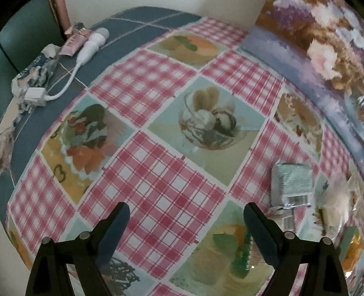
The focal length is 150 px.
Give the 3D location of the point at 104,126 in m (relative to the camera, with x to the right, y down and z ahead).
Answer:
(-0.098, -0.029, 0.174)

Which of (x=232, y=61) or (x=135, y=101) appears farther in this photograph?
(x=232, y=61)

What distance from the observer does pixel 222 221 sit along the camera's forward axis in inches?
5.59

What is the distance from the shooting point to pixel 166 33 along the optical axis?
0.860 feet

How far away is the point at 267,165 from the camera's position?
0.548 feet

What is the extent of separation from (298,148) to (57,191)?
33.8 cm

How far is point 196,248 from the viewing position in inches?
5.13

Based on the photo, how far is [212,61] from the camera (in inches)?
8.95

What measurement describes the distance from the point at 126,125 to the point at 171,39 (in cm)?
21.1

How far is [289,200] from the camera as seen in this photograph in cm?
12.8

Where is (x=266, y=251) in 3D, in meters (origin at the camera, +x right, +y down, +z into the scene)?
(0.049, 0.059, 0.062)

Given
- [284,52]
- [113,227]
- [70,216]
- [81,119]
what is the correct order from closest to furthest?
[113,227] → [70,216] → [81,119] → [284,52]

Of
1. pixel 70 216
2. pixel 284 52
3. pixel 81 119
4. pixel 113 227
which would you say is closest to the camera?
pixel 113 227

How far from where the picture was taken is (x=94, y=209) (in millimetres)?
137

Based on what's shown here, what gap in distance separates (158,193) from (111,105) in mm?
131

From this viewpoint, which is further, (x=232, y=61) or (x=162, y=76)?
(x=232, y=61)

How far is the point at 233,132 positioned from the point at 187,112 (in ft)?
0.204

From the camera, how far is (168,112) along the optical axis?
184 millimetres

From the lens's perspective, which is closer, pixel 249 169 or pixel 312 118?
pixel 249 169

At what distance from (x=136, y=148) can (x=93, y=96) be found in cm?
11.5

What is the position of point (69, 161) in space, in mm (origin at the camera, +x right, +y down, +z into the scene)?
(-143, 14, 154)

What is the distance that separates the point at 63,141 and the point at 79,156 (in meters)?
0.043

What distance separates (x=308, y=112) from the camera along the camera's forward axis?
0.687 feet
